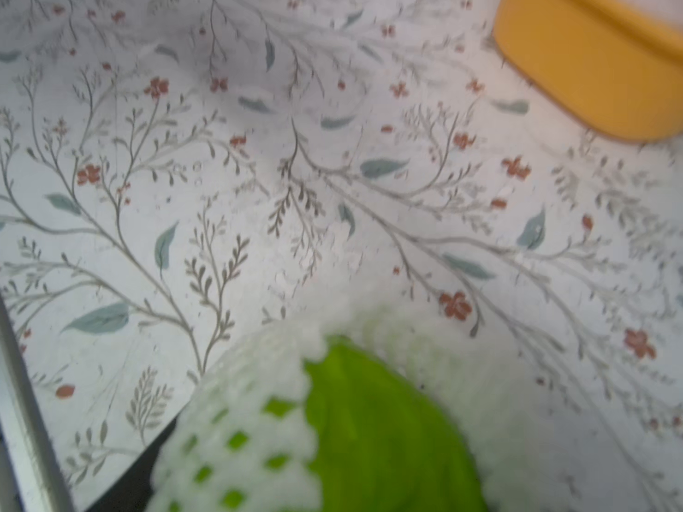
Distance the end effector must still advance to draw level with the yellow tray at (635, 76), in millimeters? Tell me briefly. Looks like 123mm.
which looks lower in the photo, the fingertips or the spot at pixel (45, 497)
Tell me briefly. The spot at pixel (45, 497) is lower in the photo.
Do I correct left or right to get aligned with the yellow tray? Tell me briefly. From what I can see, right.
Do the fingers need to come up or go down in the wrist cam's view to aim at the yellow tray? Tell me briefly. Up from the camera's view.
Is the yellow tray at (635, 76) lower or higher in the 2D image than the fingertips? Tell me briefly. In the 2D image, the yellow tray at (635, 76) appears higher than the fingertips.
